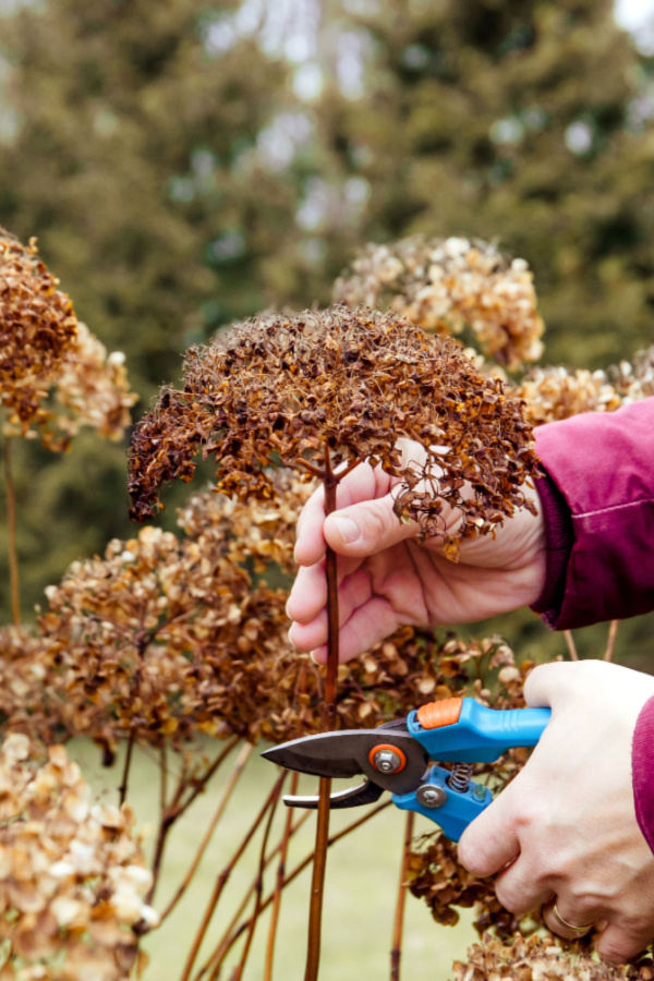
Please tell me the depth of the beige dried bloom at (452, 292) as seen from the camera. Reply in plain English. It's about 89.2 centimeters away.
How far is the beige dried bloom at (452, 292) away from the reddish brown stem at (330, 604)? Reply in plain English. Around 35.2 centimeters.
What distance is there between the spot at pixel (410, 683) and the dried hydrangea flower head at (341, 419)? Reply in plain English. Best guess: 22.6 centimeters.
